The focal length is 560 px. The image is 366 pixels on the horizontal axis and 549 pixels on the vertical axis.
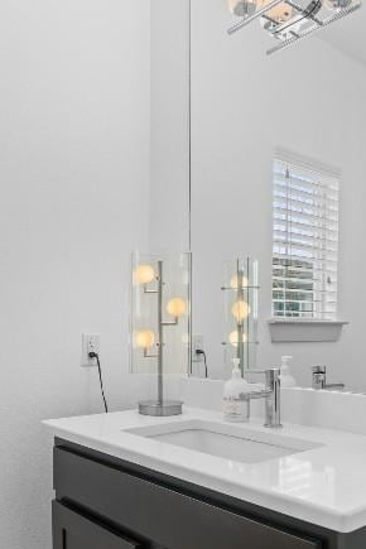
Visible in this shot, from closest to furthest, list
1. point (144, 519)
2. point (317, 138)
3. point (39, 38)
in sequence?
point (144, 519) < point (317, 138) < point (39, 38)

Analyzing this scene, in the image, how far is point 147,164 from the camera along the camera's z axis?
2.22 metres

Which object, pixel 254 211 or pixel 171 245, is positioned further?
pixel 171 245

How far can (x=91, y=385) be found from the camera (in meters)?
1.95

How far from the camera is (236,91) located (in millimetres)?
1858

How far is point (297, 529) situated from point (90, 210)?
1369mm

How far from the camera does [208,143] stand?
6.52 ft

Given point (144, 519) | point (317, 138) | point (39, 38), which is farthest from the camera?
point (39, 38)

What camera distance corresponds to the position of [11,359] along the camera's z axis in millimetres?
1746

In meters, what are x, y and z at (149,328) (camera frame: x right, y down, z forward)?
(-0.11, 0.19, 1.87)

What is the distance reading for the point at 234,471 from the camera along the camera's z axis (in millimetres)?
1067

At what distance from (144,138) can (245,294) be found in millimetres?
821

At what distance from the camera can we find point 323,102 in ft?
5.24

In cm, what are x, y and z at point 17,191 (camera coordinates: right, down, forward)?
(-54, -27, 180)

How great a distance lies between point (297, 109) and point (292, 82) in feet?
0.26

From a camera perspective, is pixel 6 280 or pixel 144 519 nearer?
pixel 144 519

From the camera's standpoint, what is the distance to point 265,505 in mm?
971

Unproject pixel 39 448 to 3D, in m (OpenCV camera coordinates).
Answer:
(-0.48, 0.58, 1.80)

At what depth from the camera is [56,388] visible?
185cm

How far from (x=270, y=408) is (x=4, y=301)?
0.88m

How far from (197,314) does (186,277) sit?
14 cm

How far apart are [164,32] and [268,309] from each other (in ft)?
3.90

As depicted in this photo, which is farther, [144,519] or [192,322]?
[192,322]
